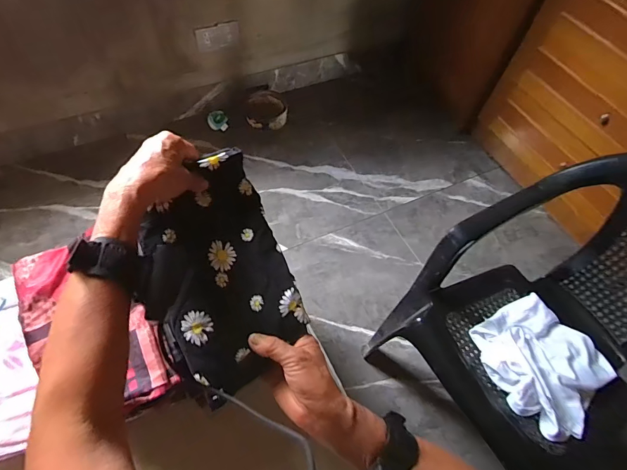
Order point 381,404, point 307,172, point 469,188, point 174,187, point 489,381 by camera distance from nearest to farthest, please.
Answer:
point 174,187
point 489,381
point 381,404
point 307,172
point 469,188

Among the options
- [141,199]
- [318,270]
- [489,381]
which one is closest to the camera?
[141,199]

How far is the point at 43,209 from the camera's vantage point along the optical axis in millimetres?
1466

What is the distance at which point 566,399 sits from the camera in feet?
2.721

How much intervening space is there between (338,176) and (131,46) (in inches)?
38.87

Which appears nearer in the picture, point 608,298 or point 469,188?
point 608,298

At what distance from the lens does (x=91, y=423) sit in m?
0.272

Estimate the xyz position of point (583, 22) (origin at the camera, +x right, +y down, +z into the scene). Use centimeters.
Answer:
(122.0, -96.5, 183.9)

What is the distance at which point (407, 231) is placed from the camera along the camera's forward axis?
65.78 inches

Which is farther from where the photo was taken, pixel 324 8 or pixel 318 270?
pixel 324 8

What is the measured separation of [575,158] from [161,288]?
2019 millimetres

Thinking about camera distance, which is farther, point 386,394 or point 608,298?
point 386,394

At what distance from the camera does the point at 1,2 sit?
116.5 centimetres

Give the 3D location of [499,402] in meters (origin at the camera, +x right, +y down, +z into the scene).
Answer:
(0.379, 0.344, 0.824)

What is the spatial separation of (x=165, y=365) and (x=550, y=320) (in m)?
0.883

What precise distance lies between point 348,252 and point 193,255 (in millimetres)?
1142

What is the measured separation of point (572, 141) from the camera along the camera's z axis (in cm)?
183.2

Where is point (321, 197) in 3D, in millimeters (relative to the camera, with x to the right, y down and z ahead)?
(30, -162, 1695)

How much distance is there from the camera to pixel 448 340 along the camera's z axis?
0.873 metres

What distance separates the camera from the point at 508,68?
2006 mm

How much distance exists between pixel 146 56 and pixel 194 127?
36.2 cm

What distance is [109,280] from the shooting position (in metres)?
0.320

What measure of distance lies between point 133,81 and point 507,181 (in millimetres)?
1930
